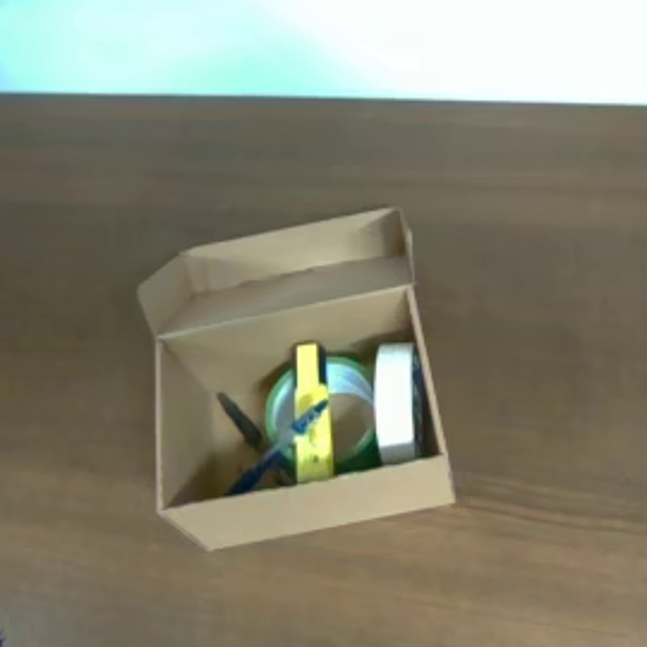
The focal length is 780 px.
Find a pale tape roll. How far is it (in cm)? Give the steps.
Position in the image: (398, 370)
Edge pixels: (397, 343), (397, 463)
Size in pixels = 463 - 343 = 120 px
Physical size: about 8.4 cm
Depth = focal length * physical size / size in pixels = 780 * 8.4 / 120 = 54.6 cm
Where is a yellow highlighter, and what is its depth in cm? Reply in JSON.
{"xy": [312, 446], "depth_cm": 55.4}
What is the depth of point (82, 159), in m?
0.811
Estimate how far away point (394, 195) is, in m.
0.733
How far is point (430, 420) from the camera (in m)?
0.557
